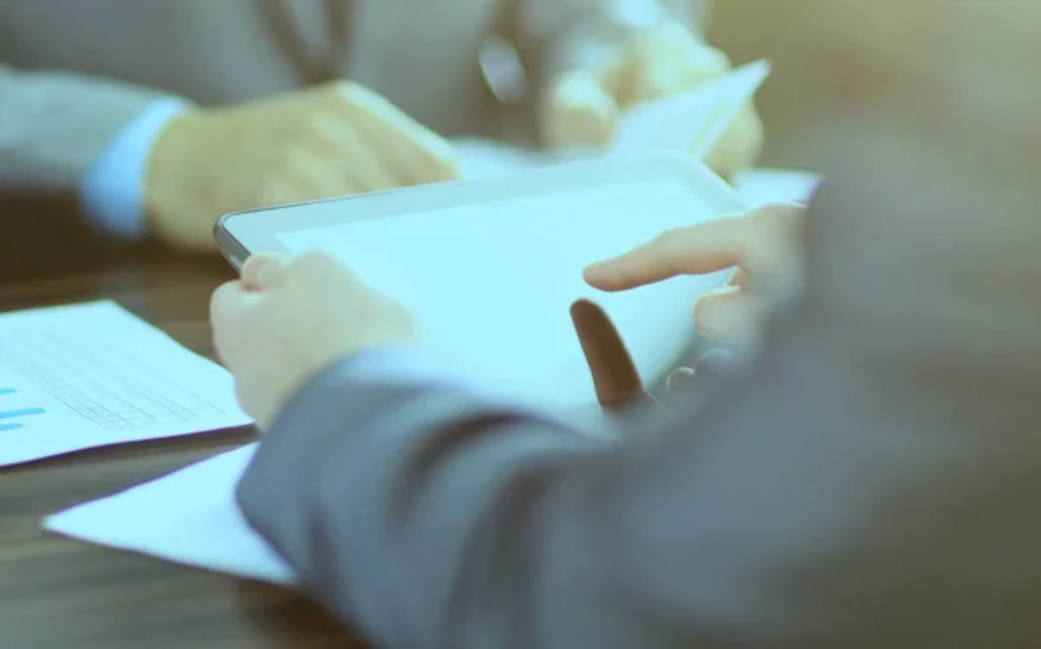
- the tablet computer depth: 35 inches
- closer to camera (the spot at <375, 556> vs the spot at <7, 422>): The spot at <375, 556>
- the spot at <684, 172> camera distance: 40 inches
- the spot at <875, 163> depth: 24 inches
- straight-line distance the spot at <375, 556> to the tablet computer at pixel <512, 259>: 10 inches
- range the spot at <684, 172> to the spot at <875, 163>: 16 inches
